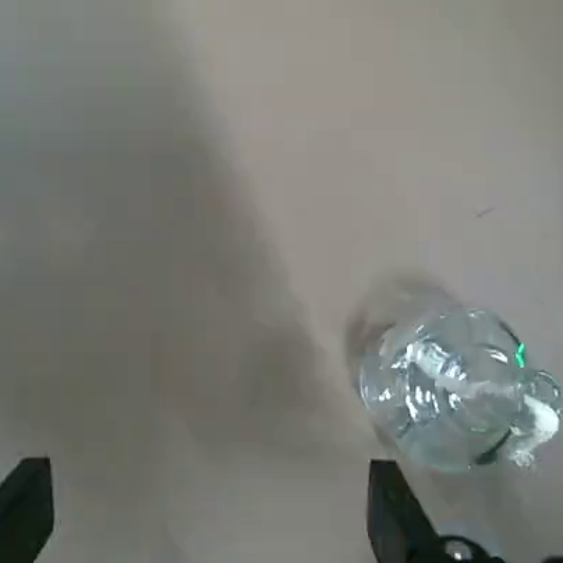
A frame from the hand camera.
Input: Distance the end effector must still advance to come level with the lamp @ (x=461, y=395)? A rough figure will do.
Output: Roughly 0.09 meters.
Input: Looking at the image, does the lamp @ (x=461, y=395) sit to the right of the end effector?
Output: Yes.
